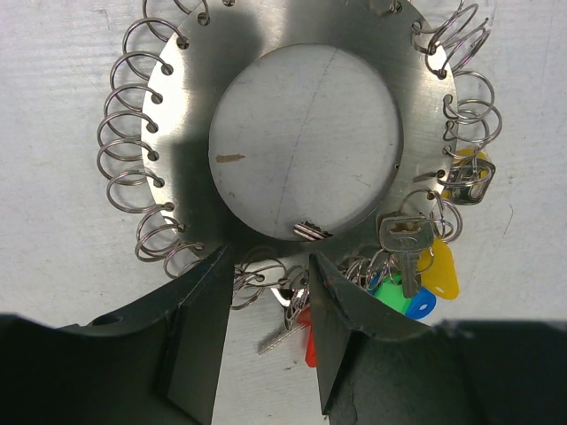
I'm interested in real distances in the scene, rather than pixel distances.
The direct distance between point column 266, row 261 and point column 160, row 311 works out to 9.5 centimeters.
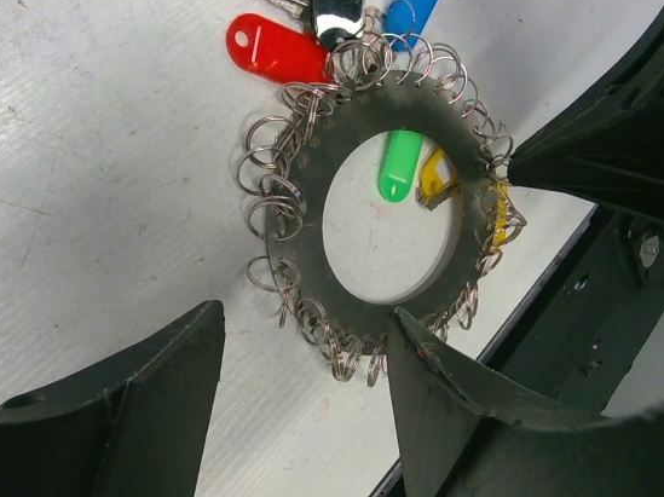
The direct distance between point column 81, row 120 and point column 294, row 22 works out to 9.5 centimeters.
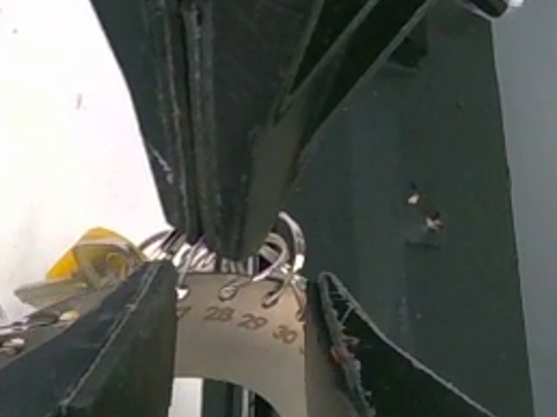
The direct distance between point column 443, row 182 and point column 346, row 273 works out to 7.8 centimeters.
